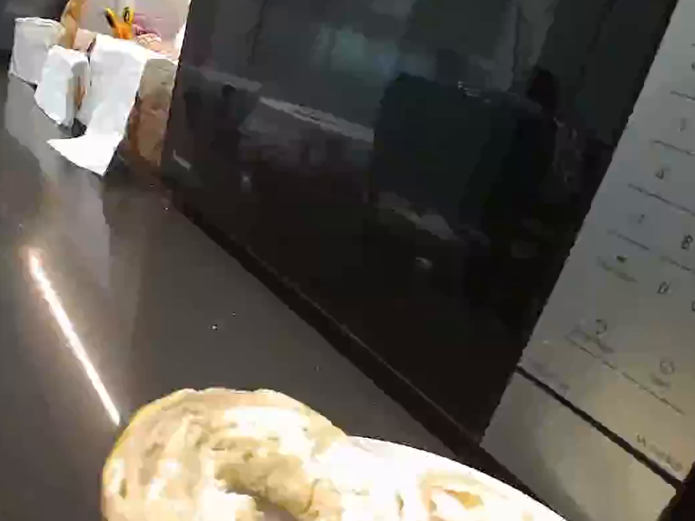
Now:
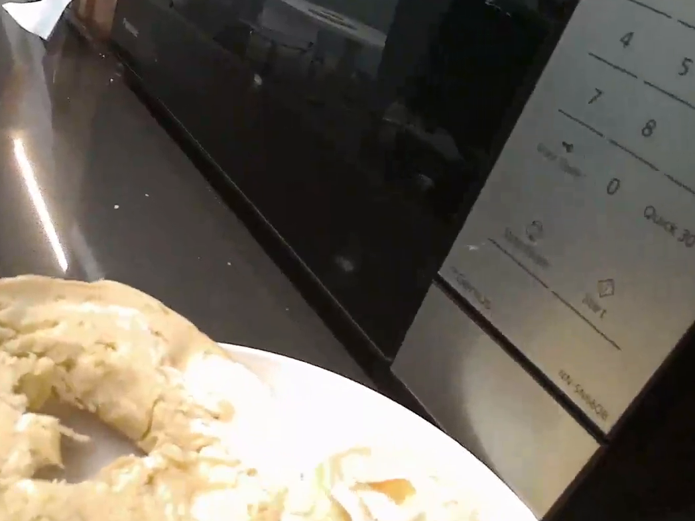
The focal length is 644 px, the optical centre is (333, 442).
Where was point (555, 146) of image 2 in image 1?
[610, 259]
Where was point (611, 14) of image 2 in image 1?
[646, 155]
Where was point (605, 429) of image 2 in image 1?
[680, 478]
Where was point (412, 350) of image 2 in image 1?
[499, 429]
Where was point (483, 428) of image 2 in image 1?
[573, 488]
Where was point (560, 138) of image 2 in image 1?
[614, 253]
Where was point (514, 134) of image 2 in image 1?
[574, 251]
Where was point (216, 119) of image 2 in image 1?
[284, 244]
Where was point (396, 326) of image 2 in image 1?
[482, 412]
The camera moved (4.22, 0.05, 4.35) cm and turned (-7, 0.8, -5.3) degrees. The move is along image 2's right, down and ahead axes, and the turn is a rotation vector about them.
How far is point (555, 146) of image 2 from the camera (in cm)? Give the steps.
In image 1: (610, 259)
Lens distortion: too large to triangulate
Depth ≈ 18.4 cm
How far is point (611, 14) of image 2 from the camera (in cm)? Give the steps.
In image 1: (646, 155)
Lens distortion: too large to triangulate
Depth ≈ 16.4 cm
